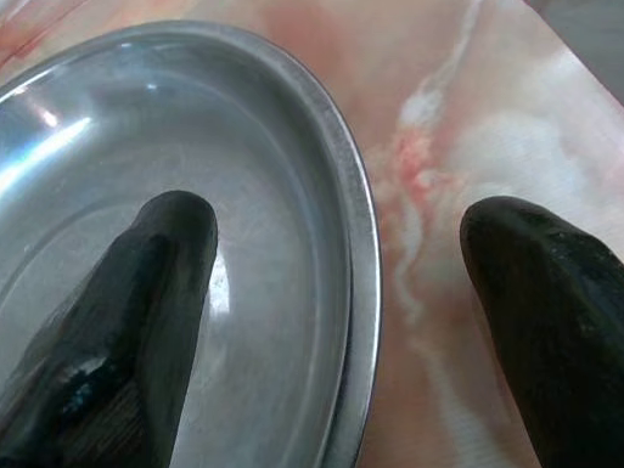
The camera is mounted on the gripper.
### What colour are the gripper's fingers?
Black

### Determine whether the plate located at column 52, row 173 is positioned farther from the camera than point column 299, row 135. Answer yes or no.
Yes.

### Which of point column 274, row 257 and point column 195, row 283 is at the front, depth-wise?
Point column 195, row 283.

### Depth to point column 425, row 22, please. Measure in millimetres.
Approx. 152 millimeters.

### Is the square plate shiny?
The plate is shiny, but it is round rather than square.

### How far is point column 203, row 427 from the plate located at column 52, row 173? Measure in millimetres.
Approx. 117 millimeters.

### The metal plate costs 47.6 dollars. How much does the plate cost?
The plate costs 47.6 dollars.

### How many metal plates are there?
There is one metal plate.

